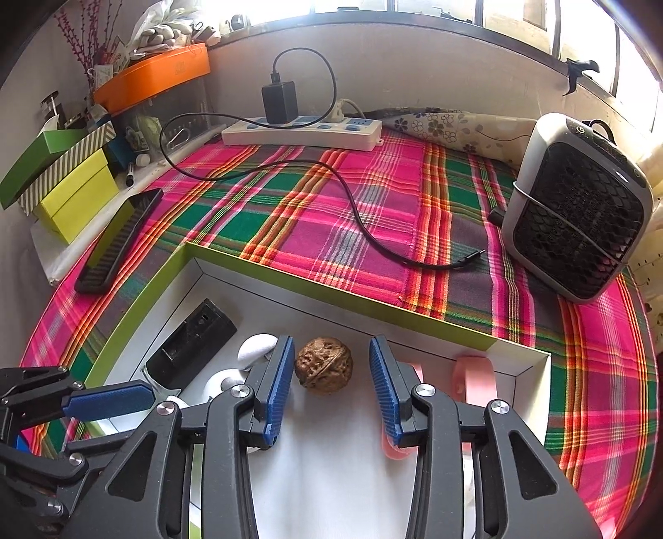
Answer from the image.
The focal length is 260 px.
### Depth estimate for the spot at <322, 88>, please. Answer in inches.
Approximately 14.3 in.

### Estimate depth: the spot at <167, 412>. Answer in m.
Roughly 0.062 m from the viewpoint.

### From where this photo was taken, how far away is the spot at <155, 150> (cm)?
The depth is 37.3 cm.

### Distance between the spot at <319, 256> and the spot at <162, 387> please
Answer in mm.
I'd say 140 mm.

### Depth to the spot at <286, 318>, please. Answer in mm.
Its depth is about 158 mm.

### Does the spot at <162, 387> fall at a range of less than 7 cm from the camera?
nope

